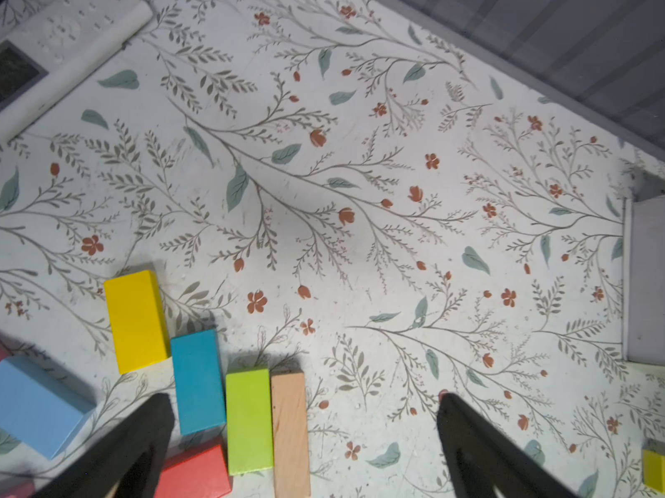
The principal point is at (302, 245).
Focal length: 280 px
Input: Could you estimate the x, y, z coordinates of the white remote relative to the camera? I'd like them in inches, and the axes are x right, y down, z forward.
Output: -7.6, -5.3, 8.3
